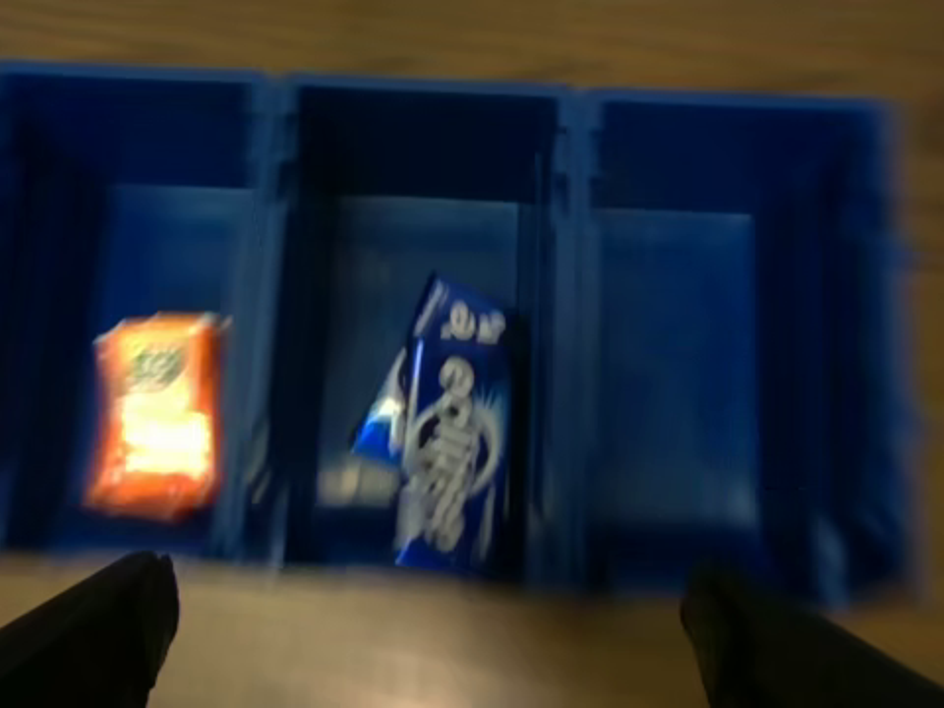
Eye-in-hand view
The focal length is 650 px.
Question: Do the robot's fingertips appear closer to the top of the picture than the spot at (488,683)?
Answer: Yes

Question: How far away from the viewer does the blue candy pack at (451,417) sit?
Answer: About 9.5 inches

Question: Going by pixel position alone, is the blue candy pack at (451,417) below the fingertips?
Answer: No

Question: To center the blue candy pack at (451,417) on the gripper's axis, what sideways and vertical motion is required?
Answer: 0.1 inches to the right, 2.3 inches down

